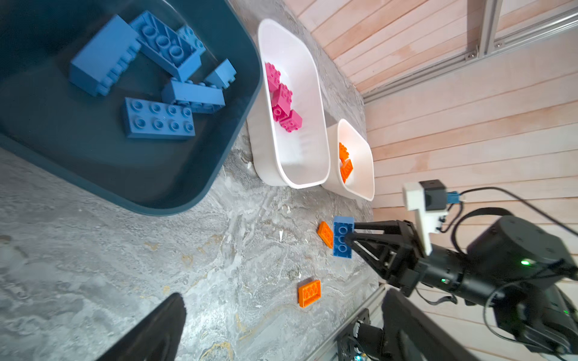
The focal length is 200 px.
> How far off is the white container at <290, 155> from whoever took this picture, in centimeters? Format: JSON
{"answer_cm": 41.1}
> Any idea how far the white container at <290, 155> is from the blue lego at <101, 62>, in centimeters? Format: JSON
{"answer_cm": 29.5}
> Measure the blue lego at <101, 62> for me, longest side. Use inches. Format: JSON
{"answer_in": 2.7}
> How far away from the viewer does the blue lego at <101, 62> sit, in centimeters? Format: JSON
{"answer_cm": 17.1}
